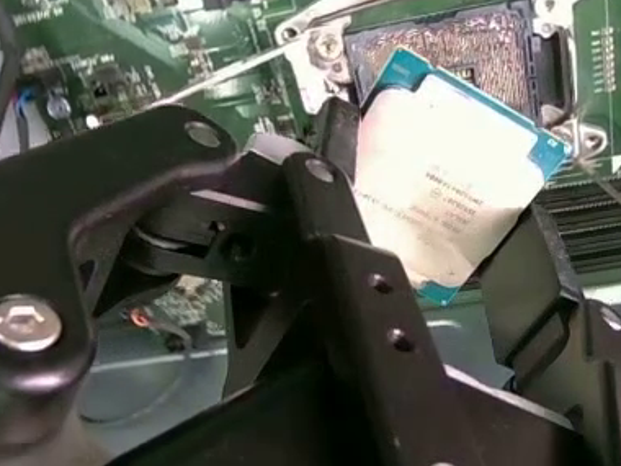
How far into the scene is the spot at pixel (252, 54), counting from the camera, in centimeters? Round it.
22 cm
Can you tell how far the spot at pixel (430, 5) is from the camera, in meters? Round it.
0.20 m
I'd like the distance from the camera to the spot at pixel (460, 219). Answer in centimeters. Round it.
15 cm
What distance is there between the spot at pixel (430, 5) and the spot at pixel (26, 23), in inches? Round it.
5 in
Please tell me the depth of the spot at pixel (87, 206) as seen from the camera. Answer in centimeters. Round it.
8 cm
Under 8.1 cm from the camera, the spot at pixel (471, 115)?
No
